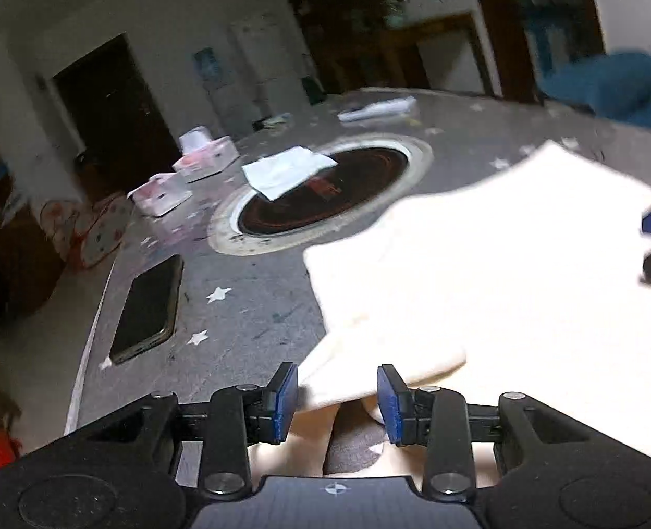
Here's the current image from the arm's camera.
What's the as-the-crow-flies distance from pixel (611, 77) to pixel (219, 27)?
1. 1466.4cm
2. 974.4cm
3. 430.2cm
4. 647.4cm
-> 3
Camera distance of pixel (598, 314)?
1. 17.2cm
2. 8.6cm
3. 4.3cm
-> 1
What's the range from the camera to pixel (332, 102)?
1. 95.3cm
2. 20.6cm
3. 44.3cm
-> 1
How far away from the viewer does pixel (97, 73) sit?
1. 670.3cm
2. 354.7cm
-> 2
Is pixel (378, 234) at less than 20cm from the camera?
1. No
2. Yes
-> 1
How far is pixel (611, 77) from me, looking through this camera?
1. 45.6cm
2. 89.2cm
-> 2
